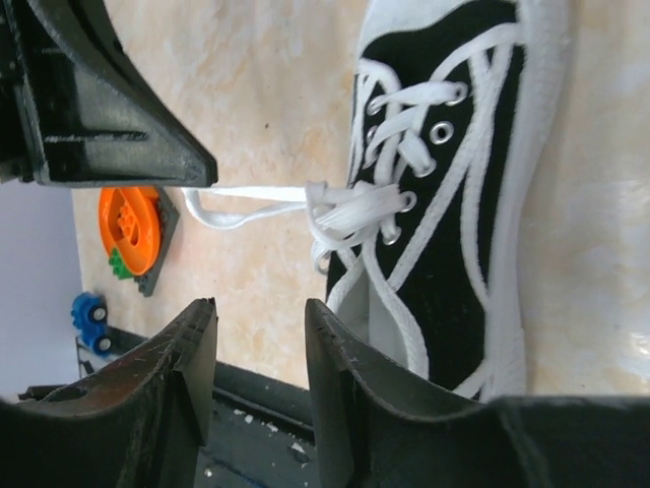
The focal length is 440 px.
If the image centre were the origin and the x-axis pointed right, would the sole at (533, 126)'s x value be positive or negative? positive
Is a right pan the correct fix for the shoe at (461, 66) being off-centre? yes
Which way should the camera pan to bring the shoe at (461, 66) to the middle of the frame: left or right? right
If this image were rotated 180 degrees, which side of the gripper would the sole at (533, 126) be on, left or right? left
